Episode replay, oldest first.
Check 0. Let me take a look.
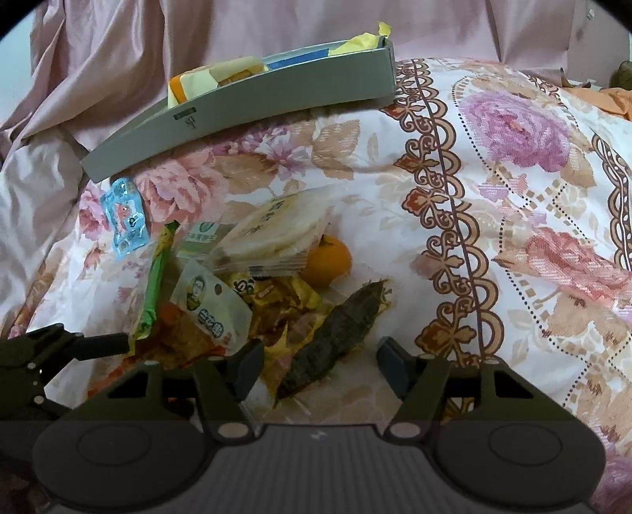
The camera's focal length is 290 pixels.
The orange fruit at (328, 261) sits 0.176 m from the camera.
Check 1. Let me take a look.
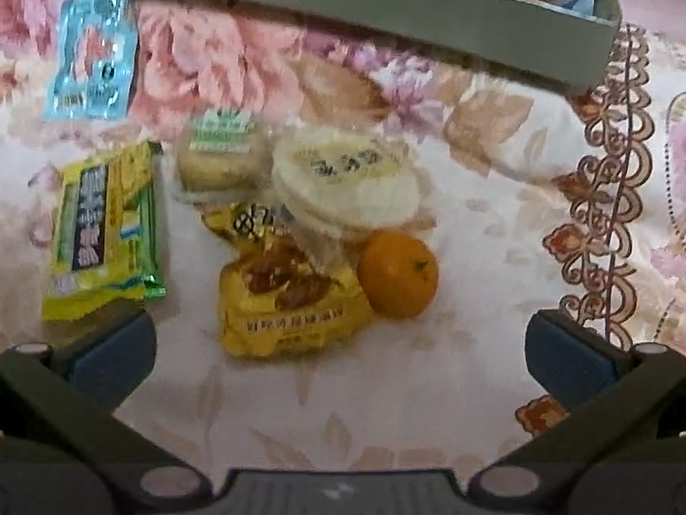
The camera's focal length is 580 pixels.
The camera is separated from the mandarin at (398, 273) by 0.244 m.
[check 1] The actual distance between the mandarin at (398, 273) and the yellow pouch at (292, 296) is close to 0.047 m.
